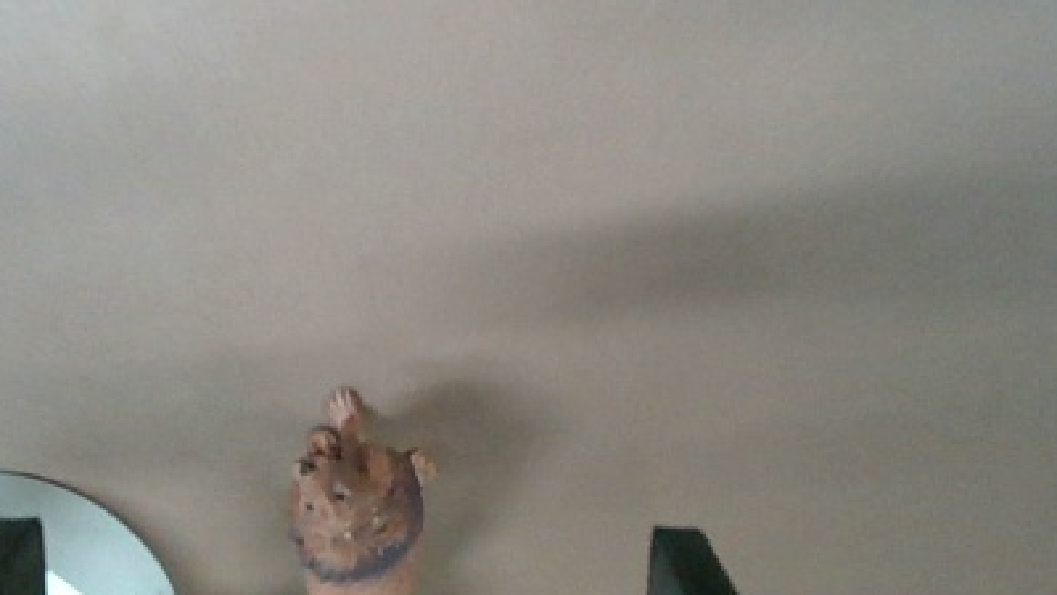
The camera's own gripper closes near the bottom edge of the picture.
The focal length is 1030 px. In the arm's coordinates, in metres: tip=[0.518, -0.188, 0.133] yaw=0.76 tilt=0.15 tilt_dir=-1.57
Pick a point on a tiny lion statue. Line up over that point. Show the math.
Tiny lion statue: pixel (355, 490)
Where the gripper would land: (427, 314)
Offset right in the image ≈ -0.013 m
Offset up in the image ≈ -0.024 m
Image right, in the arm's axes = (cos(yaw), sin(yaw)) = (cos(0.76), sin(0.76)) = (0.725, 0.689)
Image up, in the arm's axes = (-sin(yaw), cos(yaw)) = (-0.689, 0.725)
Move = offset right · image right + offset up · image up = -0.013 · (0.725, 0.689) + (-0.024) · (-0.689, 0.725) = (0.007, -0.026) m
Target = tip + move = (0.518, -0.188) + (0.007, -0.026) = (0.525, -0.214) m
Distance to move = √(0.007² + (-0.026)²) = 0.027 m
Already lined up (within 0.02 m)? 0.027 ≥ 0.02, so no
